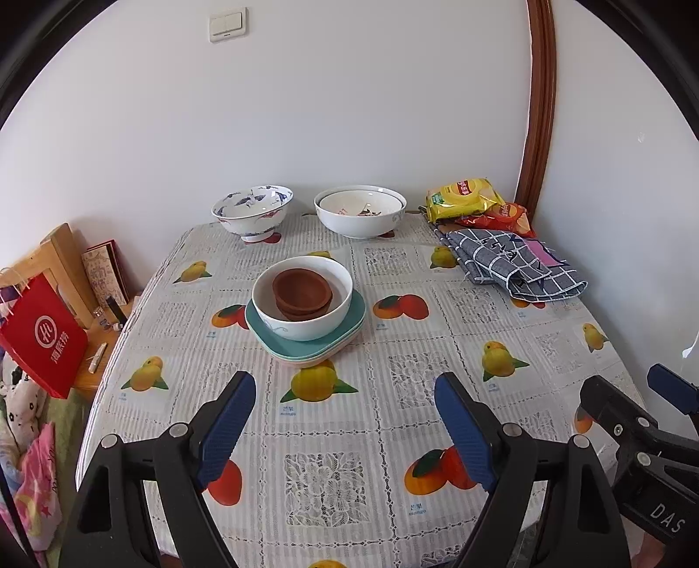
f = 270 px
[request] How far back from the lens is the plain white wall located at (x=349, y=109)?
[reply] approx. 50.3 cm
[request] How far back from the lens is the table located at (x=437, y=480)?
[reply] approx. 21.5 cm
[request] How far back from the lens is the blue-patterned bowl located at (x=252, y=207)?
[reply] approx. 59.0 cm
[request] How far back from the lens is the folded checked cloth located at (x=516, y=269)?
[reply] approx. 35.7 cm
[request] How far back from the lens is the spot at (x=163, y=336)?
[reply] approx. 34.9 cm
